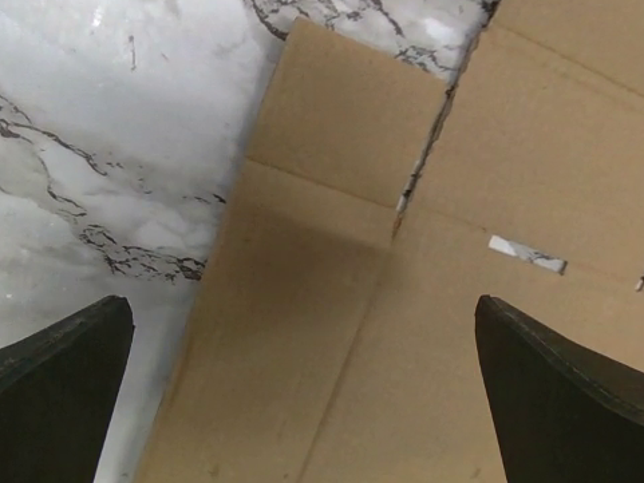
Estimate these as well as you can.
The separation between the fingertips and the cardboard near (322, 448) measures 60mm.
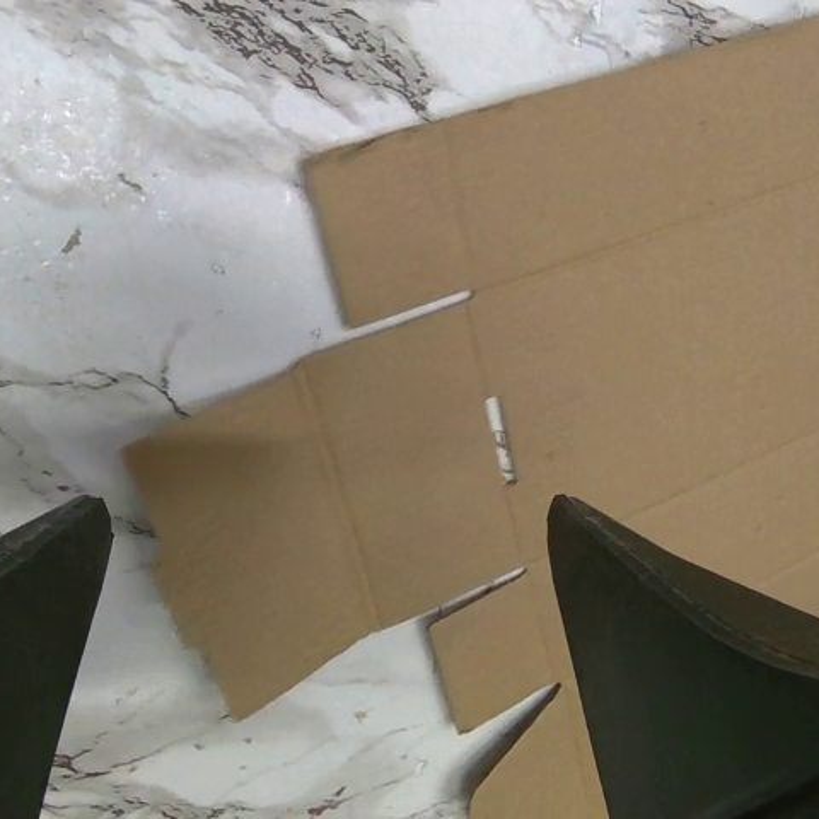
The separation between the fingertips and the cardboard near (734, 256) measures 173mm.
